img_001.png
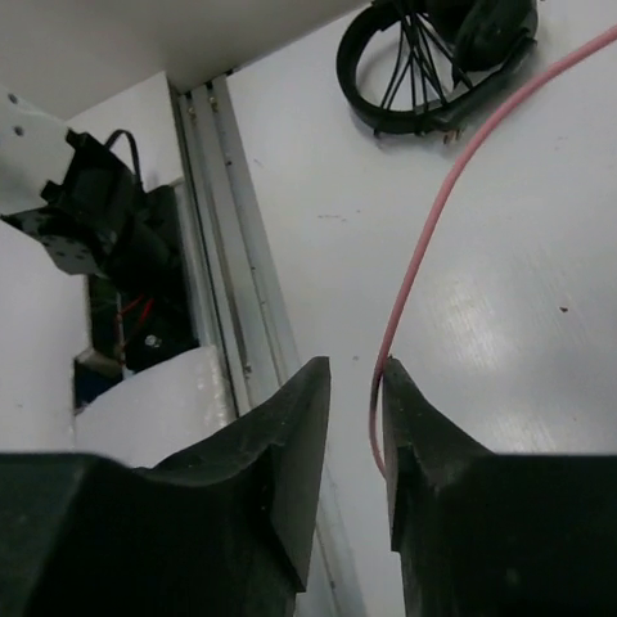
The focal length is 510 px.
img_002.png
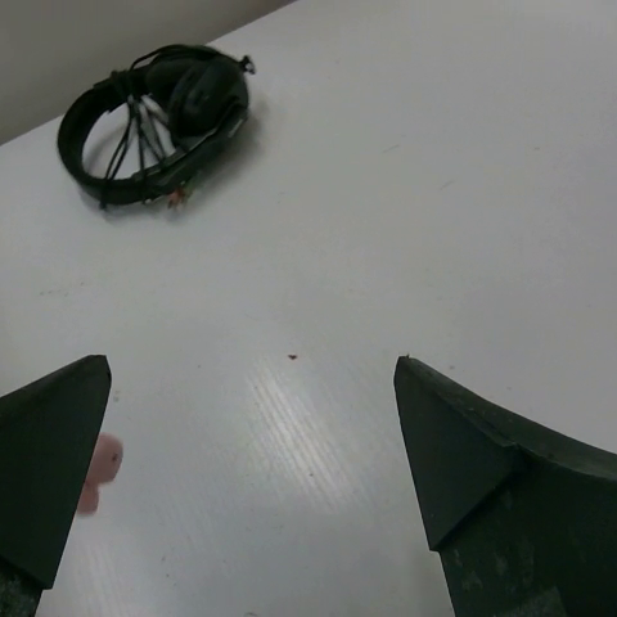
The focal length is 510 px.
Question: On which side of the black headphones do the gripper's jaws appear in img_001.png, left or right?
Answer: left

